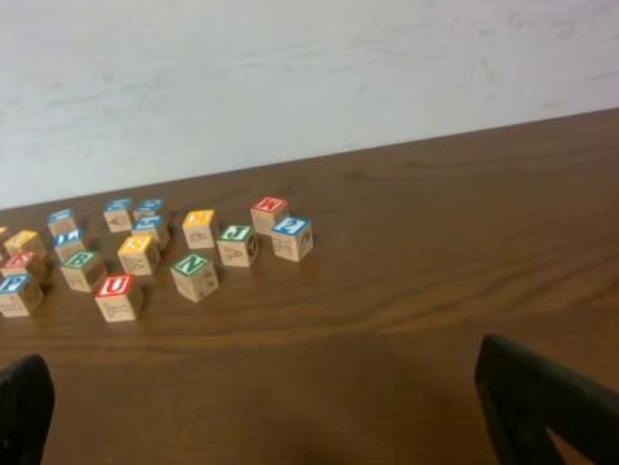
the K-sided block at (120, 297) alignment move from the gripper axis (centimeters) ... 11.6 left, then 13.3 down
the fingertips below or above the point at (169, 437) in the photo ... above
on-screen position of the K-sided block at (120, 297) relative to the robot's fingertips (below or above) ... above
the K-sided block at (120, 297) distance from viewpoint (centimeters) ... 36.4
